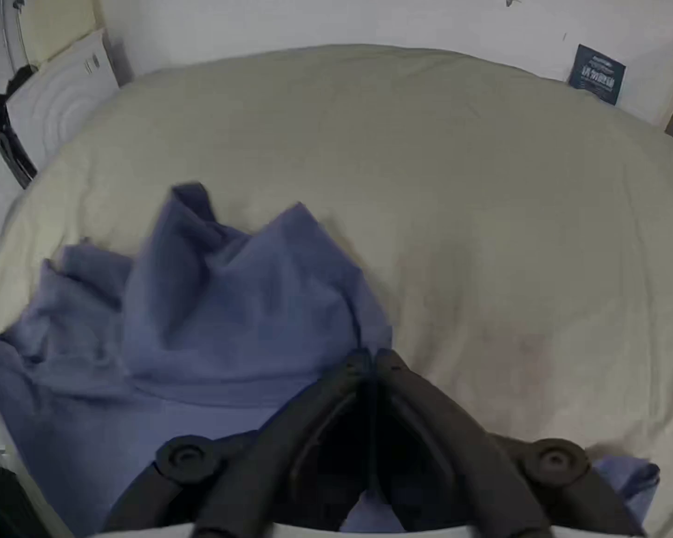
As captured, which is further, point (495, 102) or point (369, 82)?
point (369, 82)

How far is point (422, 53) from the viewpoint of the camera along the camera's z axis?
46.0 cm

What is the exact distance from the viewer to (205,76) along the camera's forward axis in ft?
1.695

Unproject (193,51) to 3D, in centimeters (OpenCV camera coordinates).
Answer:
(-60.1, -79.9, 69.2)

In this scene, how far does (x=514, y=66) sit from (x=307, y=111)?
0.624 meters

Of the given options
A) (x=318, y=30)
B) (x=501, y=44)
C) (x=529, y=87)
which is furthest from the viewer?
(x=318, y=30)

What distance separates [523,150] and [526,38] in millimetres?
541

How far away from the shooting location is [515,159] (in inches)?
8.24

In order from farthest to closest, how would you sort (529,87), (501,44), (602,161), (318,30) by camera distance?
1. (318,30)
2. (501,44)
3. (529,87)
4. (602,161)

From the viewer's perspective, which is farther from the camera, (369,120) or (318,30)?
(318,30)

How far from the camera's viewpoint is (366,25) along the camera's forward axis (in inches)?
19.72

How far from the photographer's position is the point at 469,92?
0.308 metres

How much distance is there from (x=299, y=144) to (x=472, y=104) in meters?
0.246

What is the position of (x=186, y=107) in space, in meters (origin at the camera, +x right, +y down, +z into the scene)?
(-0.290, -0.281, 0.380)

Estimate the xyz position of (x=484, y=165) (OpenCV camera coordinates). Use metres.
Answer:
(0.138, -0.097, 0.209)

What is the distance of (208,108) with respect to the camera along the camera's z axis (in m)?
0.354

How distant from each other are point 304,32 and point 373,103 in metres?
0.569

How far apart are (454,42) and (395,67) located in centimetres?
29.2

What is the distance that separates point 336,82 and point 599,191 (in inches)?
15.84

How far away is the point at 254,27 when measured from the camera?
0.580 metres

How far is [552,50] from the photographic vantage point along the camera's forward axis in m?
0.349

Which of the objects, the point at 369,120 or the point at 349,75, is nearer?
the point at 369,120

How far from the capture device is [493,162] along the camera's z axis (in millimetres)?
210
